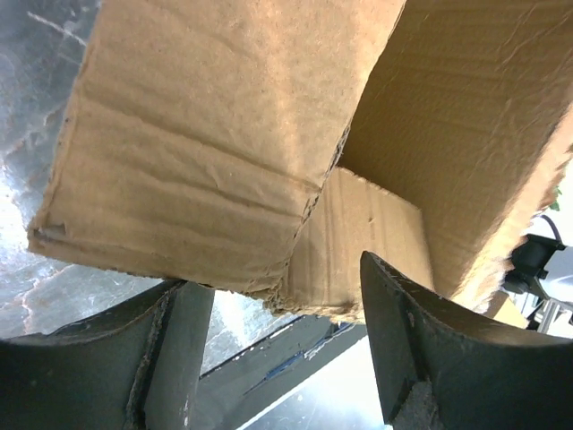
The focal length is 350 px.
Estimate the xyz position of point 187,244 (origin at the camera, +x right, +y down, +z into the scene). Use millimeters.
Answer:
(-33, 9, 110)

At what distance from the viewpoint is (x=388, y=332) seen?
106 millimetres

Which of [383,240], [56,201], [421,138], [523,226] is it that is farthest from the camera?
[421,138]

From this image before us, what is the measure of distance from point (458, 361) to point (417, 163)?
20.7cm

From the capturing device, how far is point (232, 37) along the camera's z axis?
0.098 metres

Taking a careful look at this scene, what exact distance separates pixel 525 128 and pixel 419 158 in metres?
0.067

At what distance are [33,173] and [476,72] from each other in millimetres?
282

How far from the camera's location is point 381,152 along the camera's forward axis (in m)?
0.278

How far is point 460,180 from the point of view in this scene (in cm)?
22.5

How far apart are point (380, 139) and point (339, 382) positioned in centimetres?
41.5

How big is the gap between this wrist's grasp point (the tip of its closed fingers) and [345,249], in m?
0.036

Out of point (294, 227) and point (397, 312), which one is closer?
point (397, 312)

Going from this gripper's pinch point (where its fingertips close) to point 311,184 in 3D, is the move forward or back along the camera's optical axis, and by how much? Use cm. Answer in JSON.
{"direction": "back", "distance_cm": 2.8}

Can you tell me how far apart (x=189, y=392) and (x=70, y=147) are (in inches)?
3.13

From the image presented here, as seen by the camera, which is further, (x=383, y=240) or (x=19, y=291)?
(x=19, y=291)

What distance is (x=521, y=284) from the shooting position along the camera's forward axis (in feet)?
1.636

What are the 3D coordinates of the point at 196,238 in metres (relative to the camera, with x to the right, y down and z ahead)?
(-0.030, 0.007, 0.111)

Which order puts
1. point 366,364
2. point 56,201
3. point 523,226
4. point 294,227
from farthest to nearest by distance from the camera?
point 366,364 > point 523,226 > point 294,227 > point 56,201

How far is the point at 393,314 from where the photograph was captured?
0.100 metres

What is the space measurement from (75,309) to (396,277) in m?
0.253

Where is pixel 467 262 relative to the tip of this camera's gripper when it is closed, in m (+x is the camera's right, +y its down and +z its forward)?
(0.111, 0.010, 0.067)

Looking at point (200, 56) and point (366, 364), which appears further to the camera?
point (366, 364)

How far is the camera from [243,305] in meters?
0.364

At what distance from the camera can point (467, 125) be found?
223mm

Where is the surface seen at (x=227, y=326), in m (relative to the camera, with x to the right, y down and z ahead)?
(-0.067, 0.115, 0.363)

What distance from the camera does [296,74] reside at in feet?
0.349

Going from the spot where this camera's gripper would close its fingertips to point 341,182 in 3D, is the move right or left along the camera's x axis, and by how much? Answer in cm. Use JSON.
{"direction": "right", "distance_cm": 2.8}
